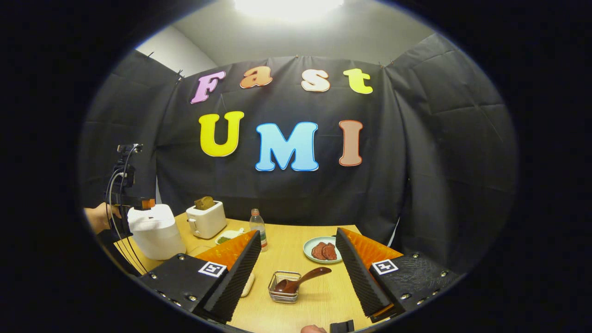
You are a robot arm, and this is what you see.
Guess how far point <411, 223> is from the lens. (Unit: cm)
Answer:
60.5 cm
